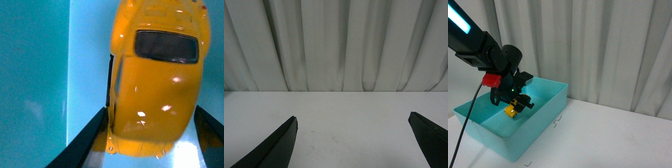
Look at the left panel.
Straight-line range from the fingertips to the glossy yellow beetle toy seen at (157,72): 1.2 in.
